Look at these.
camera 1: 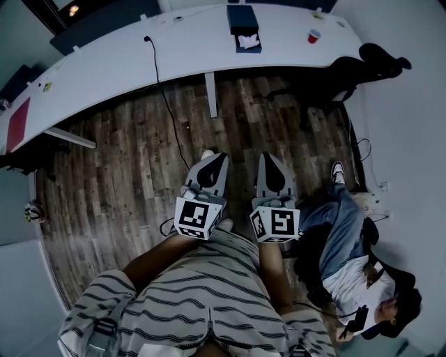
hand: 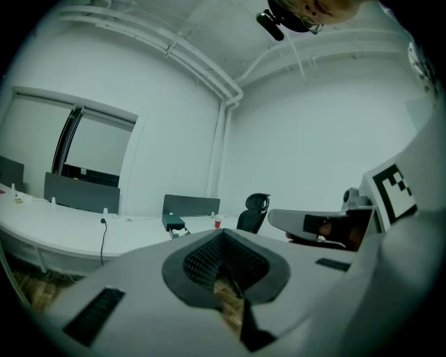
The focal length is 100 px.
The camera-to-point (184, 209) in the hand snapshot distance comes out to one thousand one hundred seventy-five millimetres.
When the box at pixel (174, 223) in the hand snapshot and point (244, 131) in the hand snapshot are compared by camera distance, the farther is point (244, 131) in the hand snapshot.
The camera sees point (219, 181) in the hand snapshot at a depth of one thousand six hundred forty-seven millimetres.
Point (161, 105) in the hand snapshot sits one thousand thirty millimetres from the camera.
